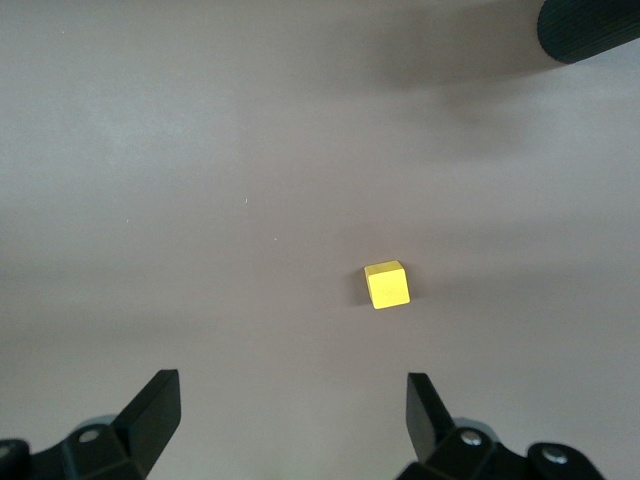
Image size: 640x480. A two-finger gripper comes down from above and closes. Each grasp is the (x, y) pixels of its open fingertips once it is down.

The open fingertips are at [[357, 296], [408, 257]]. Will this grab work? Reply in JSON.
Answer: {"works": true}

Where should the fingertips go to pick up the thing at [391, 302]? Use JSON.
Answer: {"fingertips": [[360, 286], [409, 277]]}

